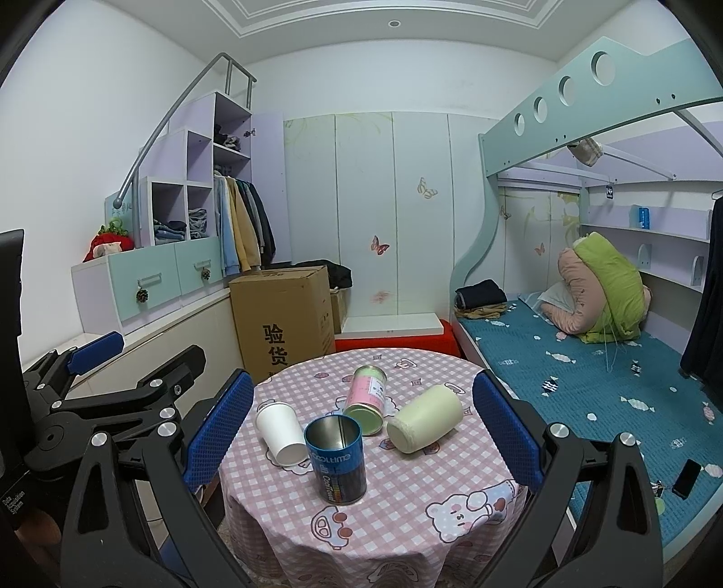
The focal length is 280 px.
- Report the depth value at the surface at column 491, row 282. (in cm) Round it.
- 168 centimetres
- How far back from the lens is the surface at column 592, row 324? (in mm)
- 1093 millimetres
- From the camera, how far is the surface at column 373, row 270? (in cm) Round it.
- 190 centimetres
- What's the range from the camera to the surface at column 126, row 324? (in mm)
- 721 millimetres
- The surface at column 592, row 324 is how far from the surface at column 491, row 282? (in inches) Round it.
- 29 inches
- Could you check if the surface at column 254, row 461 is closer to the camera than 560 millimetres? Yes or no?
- yes
